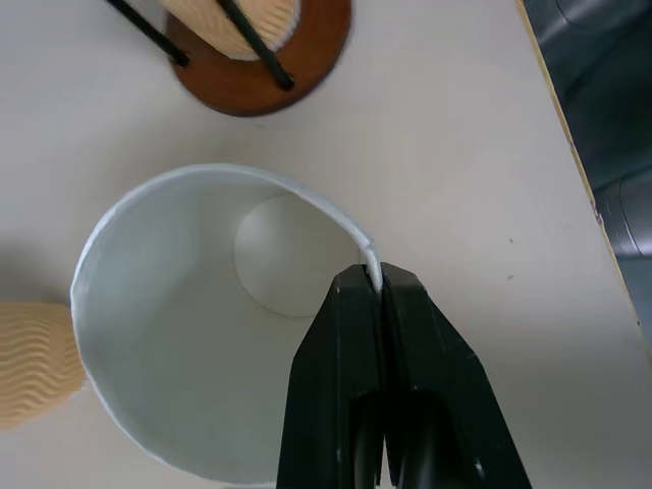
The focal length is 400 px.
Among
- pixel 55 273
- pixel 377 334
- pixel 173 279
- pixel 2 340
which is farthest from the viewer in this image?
pixel 55 273

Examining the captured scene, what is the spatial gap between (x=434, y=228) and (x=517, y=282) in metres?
0.05

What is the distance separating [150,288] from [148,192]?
3.9 cm

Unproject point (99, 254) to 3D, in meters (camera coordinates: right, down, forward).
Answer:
(-0.053, 0.002, 0.093)

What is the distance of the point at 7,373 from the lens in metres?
0.17

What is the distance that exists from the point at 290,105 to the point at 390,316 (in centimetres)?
17.5

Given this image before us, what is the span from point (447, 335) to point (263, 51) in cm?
15.5

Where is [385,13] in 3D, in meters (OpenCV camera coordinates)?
(0.031, -0.123, 0.209)

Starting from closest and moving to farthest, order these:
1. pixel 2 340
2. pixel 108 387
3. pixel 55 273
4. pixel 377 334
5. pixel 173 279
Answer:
pixel 377 334 < pixel 108 387 < pixel 173 279 < pixel 2 340 < pixel 55 273

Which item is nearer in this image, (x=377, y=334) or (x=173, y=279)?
(x=377, y=334)

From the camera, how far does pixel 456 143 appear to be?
19.9 cm

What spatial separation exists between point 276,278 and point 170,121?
0.13 meters

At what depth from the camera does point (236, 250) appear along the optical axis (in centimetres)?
16.8

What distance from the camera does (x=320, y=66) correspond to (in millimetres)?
206

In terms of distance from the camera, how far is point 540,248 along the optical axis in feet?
0.62

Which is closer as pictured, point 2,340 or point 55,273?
point 2,340

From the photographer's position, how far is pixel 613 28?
380mm

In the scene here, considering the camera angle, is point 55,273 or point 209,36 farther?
point 55,273

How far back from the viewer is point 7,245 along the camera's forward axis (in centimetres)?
25.7

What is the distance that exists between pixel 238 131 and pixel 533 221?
6.32 inches

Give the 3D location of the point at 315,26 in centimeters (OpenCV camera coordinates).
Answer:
(-0.6, -11.5, 20.8)

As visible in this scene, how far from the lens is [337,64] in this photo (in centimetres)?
21.4

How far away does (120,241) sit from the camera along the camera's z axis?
9.7 cm
